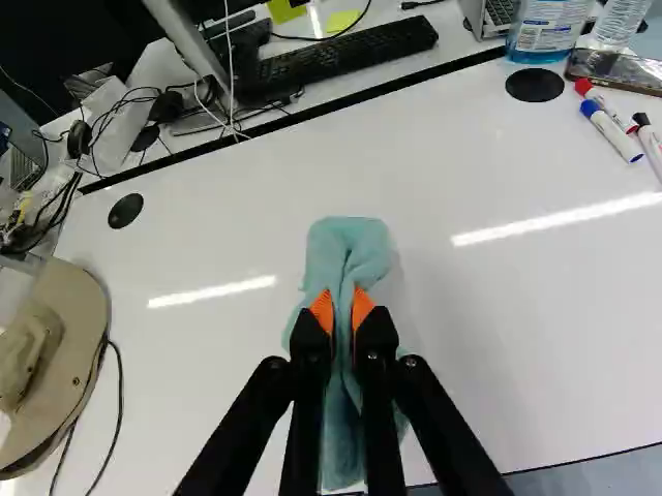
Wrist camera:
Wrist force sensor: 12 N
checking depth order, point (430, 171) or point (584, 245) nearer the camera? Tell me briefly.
point (584, 245)
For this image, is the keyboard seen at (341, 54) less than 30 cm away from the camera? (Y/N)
N
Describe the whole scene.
A black gripper with orange tips is over a teal cloth on a white tabletop. A tan hat lies at the left, and markers, a phone and bottles are at the upper right. Behind the table is another surface with a black keyboard, cables and other computer equipment.
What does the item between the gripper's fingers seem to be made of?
Soft fabric
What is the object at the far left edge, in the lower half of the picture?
A tan brimmed hat
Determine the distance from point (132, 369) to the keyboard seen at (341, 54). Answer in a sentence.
The distance is about 69.9 cm.
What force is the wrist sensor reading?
12 N
